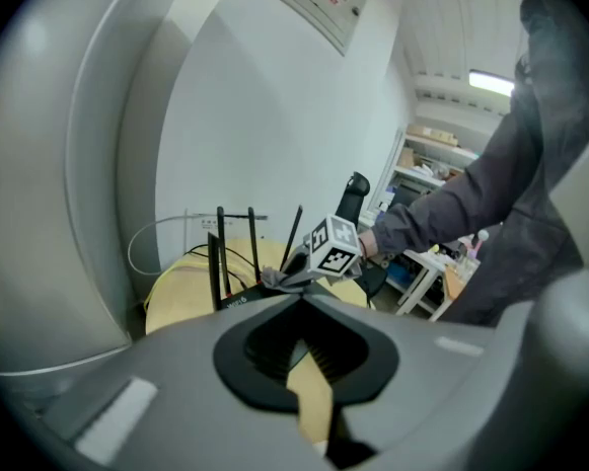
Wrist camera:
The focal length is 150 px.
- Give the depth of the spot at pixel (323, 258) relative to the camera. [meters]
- 0.239 m
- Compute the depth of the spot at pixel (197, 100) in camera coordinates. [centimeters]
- 27.4 cm
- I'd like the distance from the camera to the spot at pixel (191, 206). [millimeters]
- 414 mm
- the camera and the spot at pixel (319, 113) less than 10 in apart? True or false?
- False
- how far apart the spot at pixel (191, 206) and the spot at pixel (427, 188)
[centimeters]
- 254.6 cm
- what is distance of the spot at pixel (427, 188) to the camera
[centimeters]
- 165.6 cm
